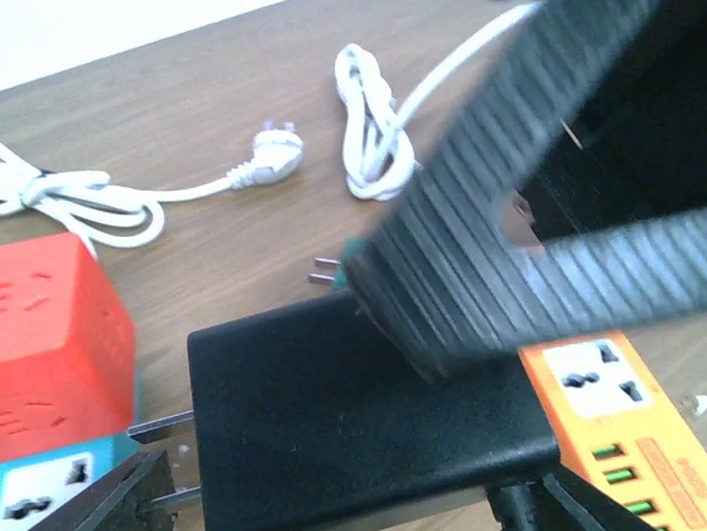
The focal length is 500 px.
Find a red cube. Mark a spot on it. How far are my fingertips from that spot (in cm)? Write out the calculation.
Where the fingertips would meet: pixel (339, 483), depth ≈ 9.5 cm
Red cube: pixel (32, 333), depth ≈ 16.3 cm
Forward = object depth − fingertip depth = 16.3 − 9.5 = 6.8 cm
Right of the fingertips ≈ -10.0 cm
Down from the fingertips ≈ -2.4 cm
Total distance = √(forward² + right² + down²) = √(6.8² + (-10.0)² + (-2.4)²) = 12.3 cm
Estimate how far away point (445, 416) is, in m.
0.07
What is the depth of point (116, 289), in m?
0.30
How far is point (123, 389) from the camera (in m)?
0.20
